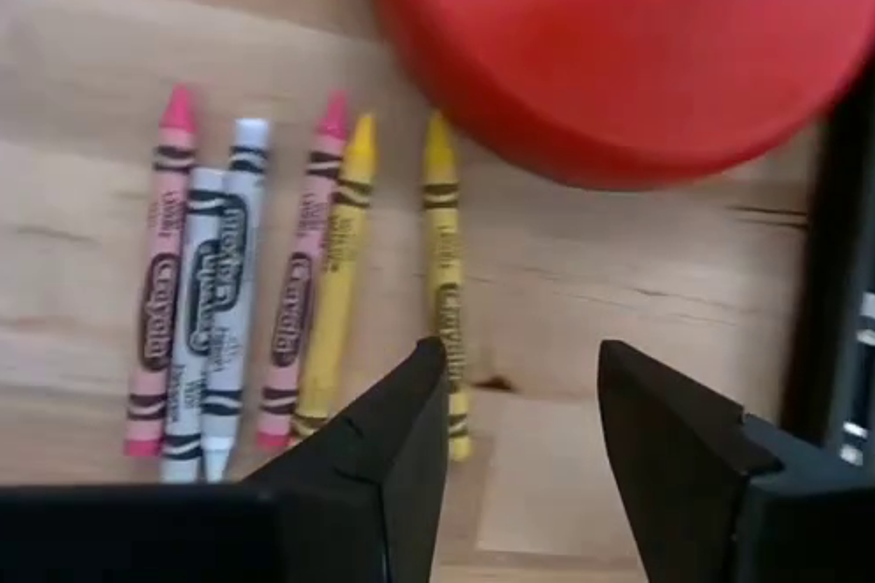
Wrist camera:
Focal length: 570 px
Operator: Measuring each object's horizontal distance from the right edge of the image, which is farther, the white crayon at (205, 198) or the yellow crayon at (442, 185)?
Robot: the white crayon
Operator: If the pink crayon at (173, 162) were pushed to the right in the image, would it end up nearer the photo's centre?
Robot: yes
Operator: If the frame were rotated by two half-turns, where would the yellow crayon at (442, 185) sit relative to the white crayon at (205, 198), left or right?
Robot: right
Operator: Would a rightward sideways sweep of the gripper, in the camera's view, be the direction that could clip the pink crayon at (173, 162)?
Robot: no
